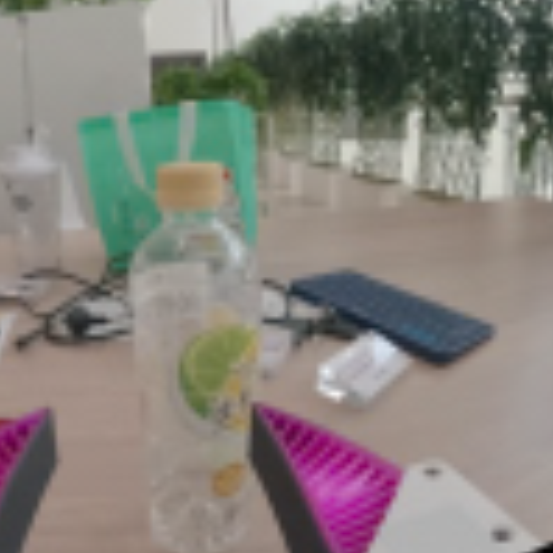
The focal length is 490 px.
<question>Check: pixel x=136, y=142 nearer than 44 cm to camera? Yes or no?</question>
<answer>No</answer>
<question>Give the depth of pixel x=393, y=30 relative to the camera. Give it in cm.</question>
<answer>Around 317.0 cm</answer>
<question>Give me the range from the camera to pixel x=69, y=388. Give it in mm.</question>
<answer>Around 420 mm</answer>
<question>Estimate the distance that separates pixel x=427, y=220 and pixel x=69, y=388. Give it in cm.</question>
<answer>Around 88.3 cm</answer>
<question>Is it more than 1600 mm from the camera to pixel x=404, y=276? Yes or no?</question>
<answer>No</answer>
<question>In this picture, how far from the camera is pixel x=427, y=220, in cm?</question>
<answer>Around 108.3 cm</answer>
